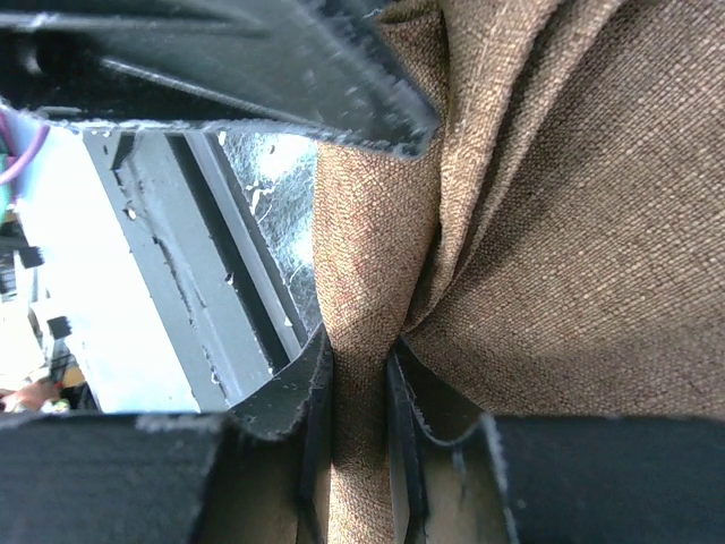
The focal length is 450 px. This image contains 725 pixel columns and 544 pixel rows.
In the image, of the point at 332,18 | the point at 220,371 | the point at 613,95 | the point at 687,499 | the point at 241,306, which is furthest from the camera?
the point at 220,371

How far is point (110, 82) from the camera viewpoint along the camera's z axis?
7.5 cm

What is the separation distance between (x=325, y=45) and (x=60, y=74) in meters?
0.046

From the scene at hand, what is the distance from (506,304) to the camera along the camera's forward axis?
0.115 metres

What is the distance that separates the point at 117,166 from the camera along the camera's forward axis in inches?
10.96

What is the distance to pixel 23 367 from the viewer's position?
0.775m

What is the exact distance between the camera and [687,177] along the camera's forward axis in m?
0.082

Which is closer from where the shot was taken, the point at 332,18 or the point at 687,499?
the point at 687,499

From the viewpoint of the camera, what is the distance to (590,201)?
0.309 feet

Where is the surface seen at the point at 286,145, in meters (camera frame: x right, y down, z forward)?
(-0.030, -0.048, 0.163)

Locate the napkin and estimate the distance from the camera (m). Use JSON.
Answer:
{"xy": [566, 227], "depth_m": 0.099}

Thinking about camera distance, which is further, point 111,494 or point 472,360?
point 472,360

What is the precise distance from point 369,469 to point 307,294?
0.251ft

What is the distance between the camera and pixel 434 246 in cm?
11.7

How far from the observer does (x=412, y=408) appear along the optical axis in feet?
0.296

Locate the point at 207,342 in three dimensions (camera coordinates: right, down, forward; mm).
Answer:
(-95, 39, 264)

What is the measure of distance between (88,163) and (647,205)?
36.7 cm

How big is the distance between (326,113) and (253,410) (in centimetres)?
5.3
